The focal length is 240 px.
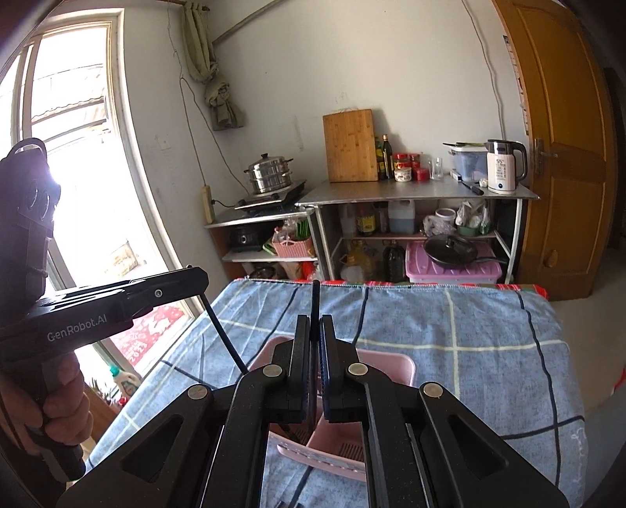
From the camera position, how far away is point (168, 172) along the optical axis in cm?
112.2

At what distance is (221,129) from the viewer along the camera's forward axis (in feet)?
4.714

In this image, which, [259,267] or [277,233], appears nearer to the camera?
[277,233]

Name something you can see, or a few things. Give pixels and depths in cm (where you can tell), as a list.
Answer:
- thin black chopstick (222, 332)
- window (78, 156)
- blue checked tablecloth (489, 332): 31.3 cm
- pink slotted utensil holder (391, 367): 19.4 cm

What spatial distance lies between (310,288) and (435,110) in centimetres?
127.9

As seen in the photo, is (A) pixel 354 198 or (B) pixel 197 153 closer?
(A) pixel 354 198

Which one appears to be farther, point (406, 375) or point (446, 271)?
point (446, 271)

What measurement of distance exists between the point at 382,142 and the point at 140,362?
6.590 feet

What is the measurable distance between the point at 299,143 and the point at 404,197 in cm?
84.4

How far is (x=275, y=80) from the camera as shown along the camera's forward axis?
1.244 m

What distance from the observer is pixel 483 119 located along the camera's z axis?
0.943 metres

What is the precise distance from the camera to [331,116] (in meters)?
1.268

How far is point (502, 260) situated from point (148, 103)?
6.857 ft

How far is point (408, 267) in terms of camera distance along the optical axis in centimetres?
120.0

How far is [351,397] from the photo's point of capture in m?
0.069

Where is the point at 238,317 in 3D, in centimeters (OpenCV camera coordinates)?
(-16.3, 12.1, 51.1)

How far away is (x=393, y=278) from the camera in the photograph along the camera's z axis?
153.7 cm

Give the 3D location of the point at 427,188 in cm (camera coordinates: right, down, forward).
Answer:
(56.6, -36.5, 104.5)
